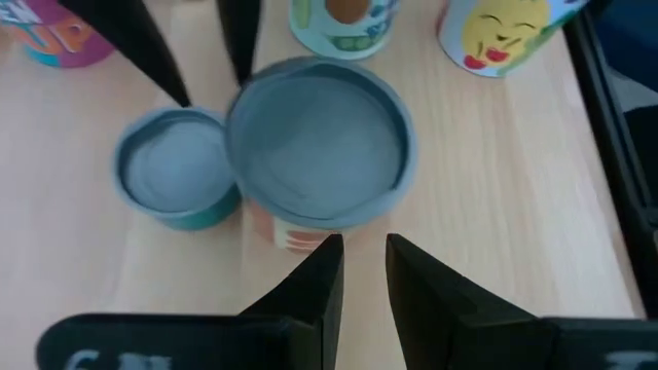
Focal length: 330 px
### Distance from the jaw tips to the shorter teal can located at (175, 181) along the approach axis? Round it.
Approximately 7cm.

### Relative to the gripper, is the pink can located at (63, 42) on the left? Write 1 for yes and 0 for no.
1

### Before grasping the shorter teal can located at (175, 181), should you move the gripper right? Write 1 for yes and 0 for no.
0

### Robot self-check: advance 20cm in gripper direction; still short of the pink can located at (63, 42)? Write 1 for yes and 0 for no.
0

